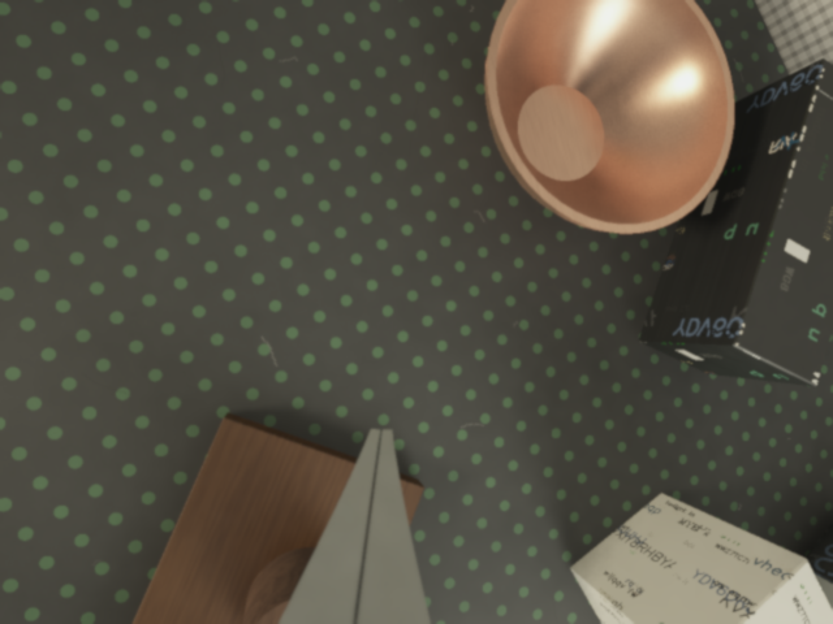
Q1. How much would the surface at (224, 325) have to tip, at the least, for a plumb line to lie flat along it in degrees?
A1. 90

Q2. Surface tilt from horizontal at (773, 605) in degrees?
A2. 1

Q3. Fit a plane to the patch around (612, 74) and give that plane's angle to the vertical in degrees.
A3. 43

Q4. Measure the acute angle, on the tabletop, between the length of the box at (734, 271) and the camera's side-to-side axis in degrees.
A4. 68

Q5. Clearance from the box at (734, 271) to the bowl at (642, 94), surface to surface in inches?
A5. 1.0

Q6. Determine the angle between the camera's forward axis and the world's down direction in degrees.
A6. 14

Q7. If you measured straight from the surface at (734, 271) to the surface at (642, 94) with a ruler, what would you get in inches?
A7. 4.5

